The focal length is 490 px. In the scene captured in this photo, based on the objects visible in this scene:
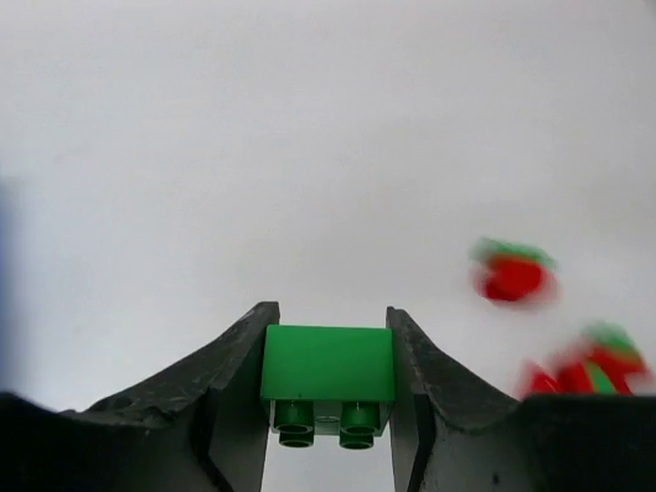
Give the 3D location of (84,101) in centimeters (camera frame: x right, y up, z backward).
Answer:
(-22.8, 13.6, -47.0)

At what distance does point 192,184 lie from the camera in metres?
0.456

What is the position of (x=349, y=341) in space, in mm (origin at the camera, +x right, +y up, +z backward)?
(5, -24, -120)

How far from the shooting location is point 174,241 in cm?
43.2

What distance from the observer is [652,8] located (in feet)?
2.268

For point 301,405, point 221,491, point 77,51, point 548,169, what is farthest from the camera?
point 548,169

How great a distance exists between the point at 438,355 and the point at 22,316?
389 millimetres

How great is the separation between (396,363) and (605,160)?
561 mm

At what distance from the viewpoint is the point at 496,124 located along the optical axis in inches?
21.71

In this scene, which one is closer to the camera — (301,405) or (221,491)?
(221,491)

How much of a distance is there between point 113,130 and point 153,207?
0.088 m

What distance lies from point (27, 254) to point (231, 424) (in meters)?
0.390

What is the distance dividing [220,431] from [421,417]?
3.4 centimetres

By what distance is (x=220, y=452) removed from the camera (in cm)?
8.2

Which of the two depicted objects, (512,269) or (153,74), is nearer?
(512,269)

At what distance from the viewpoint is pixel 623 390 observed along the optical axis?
0.418m

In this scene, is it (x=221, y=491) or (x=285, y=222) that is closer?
(x=221, y=491)

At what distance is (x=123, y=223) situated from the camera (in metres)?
0.431

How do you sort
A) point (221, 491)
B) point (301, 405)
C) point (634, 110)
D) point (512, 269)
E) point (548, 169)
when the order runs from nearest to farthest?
point (221, 491) < point (301, 405) < point (512, 269) < point (548, 169) < point (634, 110)

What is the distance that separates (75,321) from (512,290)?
1.223 feet

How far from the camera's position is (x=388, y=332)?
12.1 cm

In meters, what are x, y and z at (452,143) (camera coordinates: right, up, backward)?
(0.136, 0.112, -0.529)

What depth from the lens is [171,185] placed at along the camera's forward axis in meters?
0.452
